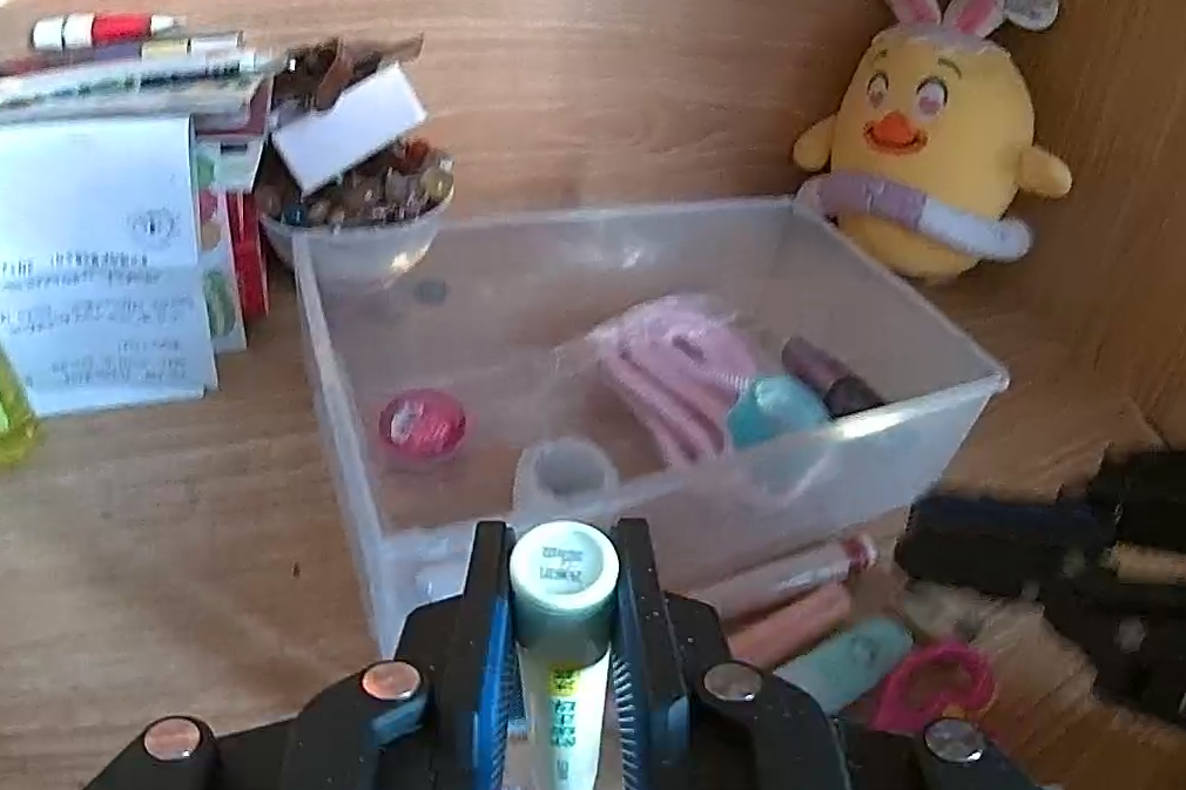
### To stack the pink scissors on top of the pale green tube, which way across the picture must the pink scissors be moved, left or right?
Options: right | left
left

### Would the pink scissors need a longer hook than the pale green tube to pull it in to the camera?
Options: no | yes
yes

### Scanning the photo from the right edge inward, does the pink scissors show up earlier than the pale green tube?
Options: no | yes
yes

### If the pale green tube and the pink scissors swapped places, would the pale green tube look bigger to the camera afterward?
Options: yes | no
no

